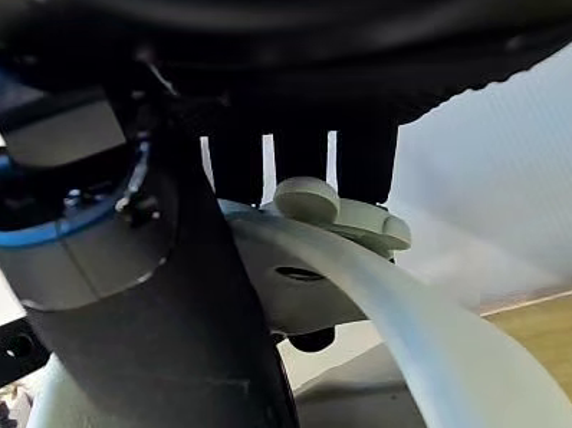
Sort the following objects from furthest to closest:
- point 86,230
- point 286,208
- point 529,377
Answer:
1. point 286,208
2. point 529,377
3. point 86,230

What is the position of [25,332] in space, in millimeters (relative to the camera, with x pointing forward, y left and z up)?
(152, 97, -44)

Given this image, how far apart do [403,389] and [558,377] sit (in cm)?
10.0

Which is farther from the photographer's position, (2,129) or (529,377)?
(529,377)

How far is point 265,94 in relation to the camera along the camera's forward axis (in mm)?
61

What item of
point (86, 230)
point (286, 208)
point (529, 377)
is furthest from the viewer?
point (286, 208)

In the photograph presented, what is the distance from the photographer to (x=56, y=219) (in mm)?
50

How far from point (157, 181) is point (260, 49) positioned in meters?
0.021

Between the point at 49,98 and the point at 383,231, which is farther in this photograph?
the point at 383,231

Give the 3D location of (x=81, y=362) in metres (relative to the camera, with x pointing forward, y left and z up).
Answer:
(0.059, 0.030, -0.021)

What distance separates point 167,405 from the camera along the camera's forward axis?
0.065m

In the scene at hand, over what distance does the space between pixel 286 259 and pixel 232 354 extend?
0.026 meters

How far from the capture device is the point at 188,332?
0.195 feet

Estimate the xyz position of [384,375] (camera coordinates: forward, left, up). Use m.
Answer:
(0.119, -0.026, -0.044)

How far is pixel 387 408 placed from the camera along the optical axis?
104 millimetres

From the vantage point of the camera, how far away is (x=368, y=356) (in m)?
0.172

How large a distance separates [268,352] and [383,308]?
0.068 ft

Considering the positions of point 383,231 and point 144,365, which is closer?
point 144,365

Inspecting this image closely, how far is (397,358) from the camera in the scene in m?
0.065

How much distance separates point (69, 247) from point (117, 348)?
17 mm

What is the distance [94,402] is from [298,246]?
0.146 feet

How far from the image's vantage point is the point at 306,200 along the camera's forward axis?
0.096m

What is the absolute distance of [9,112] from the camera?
53mm
